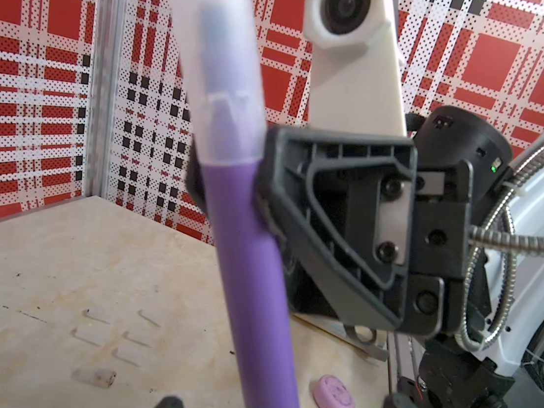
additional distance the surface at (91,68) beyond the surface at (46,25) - 11.5 centimetres
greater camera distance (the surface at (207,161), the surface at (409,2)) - the surface at (409,2)
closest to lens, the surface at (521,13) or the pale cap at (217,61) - the pale cap at (217,61)
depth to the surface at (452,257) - 11.6 centimetres
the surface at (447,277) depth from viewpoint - 11.5 centimetres
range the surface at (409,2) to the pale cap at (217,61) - 64.9 centimetres
